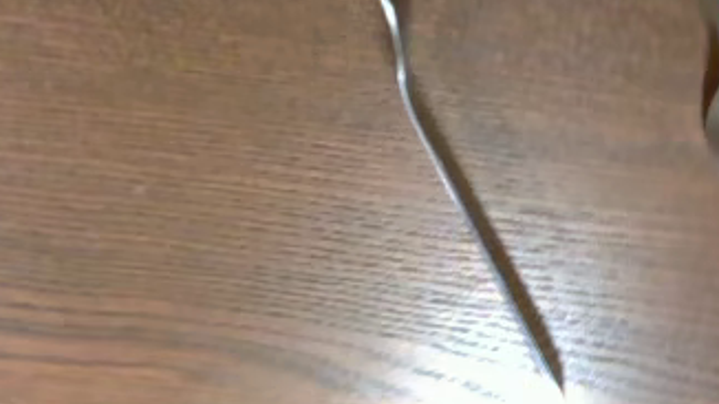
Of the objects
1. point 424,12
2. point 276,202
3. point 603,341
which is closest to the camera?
point 424,12

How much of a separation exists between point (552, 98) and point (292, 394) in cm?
12.0

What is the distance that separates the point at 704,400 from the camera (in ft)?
0.766

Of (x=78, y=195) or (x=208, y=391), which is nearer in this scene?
(x=78, y=195)

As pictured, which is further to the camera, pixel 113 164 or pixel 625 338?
pixel 625 338

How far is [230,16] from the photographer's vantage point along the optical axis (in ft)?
0.570

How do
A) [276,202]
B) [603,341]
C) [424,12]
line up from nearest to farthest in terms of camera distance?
[424,12], [276,202], [603,341]

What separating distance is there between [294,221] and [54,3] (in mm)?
82

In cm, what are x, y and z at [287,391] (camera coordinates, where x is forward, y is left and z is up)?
(22.6, 2.2, -5.9)

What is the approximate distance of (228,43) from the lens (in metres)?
0.176

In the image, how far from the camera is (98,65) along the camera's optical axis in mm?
178

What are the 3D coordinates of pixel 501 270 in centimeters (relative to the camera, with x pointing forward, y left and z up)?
(20.8, -4.2, -2.0)

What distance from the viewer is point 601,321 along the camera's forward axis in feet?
0.714

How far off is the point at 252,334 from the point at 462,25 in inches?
4.28

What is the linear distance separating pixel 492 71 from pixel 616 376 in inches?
4.37

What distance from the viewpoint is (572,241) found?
0.204 meters

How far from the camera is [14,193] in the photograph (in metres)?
0.193

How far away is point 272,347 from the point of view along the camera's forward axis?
0.218m

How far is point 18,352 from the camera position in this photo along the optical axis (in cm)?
21.6

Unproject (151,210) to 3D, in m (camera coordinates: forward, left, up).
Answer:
(0.196, 0.057, -0.002)

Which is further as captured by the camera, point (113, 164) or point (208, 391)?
point (208, 391)

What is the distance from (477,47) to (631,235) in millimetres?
73

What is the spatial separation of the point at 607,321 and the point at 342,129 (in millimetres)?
102
